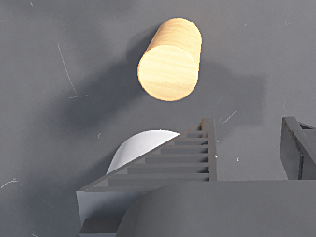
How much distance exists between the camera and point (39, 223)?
0.955 ft

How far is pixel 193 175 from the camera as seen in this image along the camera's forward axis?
9.6 cm

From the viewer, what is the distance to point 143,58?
0.157m

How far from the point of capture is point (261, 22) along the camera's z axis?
0.195 metres

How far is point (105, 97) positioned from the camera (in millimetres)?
233

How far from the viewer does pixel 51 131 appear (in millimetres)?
250

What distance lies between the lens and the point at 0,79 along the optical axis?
0.237m

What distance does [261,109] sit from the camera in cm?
22.2

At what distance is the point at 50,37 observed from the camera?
21.8cm
